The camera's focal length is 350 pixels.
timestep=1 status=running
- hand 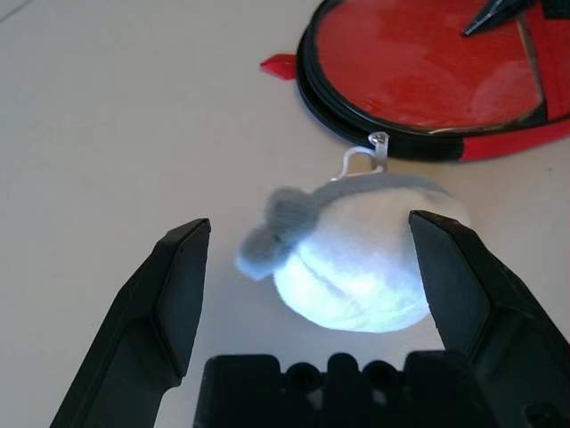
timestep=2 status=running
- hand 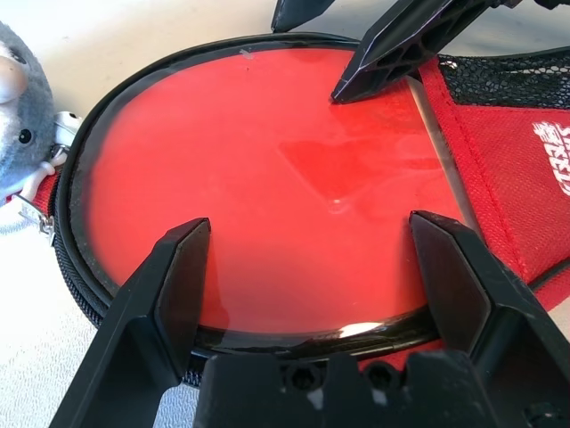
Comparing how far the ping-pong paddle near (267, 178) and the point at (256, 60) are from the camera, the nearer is the ping-pong paddle near (267, 178).
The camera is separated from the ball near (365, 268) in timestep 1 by 0.123 m.
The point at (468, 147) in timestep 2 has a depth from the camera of 0.143 m.
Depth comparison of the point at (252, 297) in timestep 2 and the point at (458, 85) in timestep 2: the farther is the point at (458, 85) in timestep 2.
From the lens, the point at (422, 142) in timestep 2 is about 0.153 m away.
